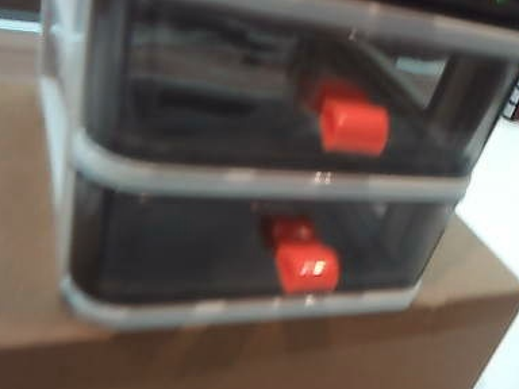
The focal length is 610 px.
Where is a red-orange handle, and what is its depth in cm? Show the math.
Location: (304, 268)
Endpoints: (297, 218), (314, 292)
Size in pixels = sqrt((314 - 297)**2 + (292 - 218)**2) = 76 px
Actual size ~ 2.5 cm
Depth = focal length * actual size / size in pixels = 610 * 2.5 / 76 = 20.1 cm
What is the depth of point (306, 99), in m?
0.179
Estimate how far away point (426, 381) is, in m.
0.286
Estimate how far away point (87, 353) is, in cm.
18.7
